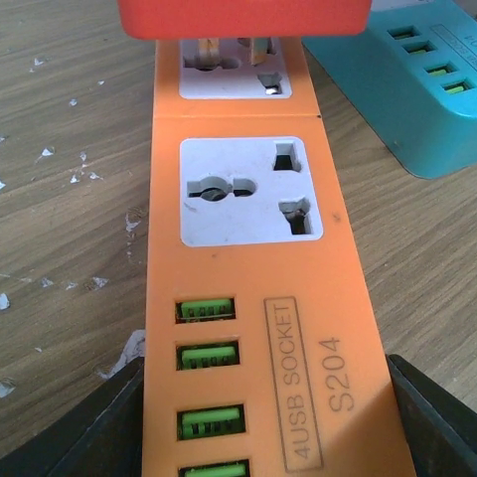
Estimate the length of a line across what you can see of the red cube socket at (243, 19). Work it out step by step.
Real size: about 5.3 cm
Opposite edges: (121, 19), (366, 19)
Size in pixels = 366 - 121 = 245 px
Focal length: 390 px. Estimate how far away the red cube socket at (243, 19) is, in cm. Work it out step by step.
Depth = focal length * real size / size in pixels = 390 * 5.3 / 245 = 8.4 cm
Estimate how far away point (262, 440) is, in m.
0.074
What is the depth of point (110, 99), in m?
0.151
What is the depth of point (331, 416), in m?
0.077
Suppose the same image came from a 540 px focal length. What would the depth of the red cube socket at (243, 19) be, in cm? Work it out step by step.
Depth = focal length * real size / size in pixels = 540 * 5.3 / 245 = 11.7 cm
